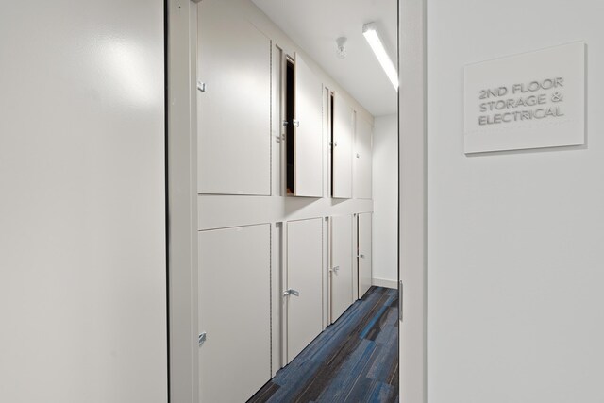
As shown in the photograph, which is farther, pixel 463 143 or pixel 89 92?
pixel 89 92

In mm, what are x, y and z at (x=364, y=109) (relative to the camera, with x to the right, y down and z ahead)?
(835, -1230, 3648)

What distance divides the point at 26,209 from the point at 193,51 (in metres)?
0.75

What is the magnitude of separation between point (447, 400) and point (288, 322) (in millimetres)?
1495

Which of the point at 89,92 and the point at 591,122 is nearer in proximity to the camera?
the point at 591,122

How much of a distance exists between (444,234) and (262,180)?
1256 mm

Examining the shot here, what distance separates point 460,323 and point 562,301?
17 cm

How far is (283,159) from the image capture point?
1.91 metres

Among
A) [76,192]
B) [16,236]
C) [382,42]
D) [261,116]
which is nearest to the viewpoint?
[16,236]

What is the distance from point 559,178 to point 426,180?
0.22 metres

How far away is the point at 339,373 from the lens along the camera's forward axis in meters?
1.92

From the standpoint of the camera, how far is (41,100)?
0.62 m

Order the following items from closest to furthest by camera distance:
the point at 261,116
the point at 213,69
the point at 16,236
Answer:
the point at 16,236, the point at 213,69, the point at 261,116

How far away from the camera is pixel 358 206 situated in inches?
133

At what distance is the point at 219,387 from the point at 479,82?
163 cm

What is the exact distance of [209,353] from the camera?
1.32 m

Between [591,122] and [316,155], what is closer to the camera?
[591,122]

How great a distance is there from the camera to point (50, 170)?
0.63 m

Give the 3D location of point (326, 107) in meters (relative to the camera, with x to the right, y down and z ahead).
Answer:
(0.22, -0.86, 2.51)

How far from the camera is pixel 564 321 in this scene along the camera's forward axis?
0.48m

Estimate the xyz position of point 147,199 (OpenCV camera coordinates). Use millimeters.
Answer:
(-495, -6, 880)

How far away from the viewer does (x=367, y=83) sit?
9.20ft

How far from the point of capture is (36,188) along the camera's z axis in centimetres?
61
